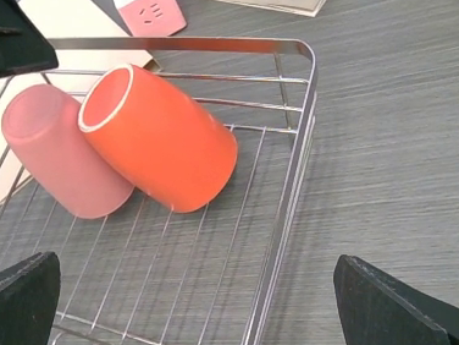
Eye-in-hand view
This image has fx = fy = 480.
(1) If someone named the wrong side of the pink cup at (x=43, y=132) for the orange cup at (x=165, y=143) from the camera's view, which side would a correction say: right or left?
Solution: right
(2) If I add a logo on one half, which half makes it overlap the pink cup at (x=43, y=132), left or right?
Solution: left
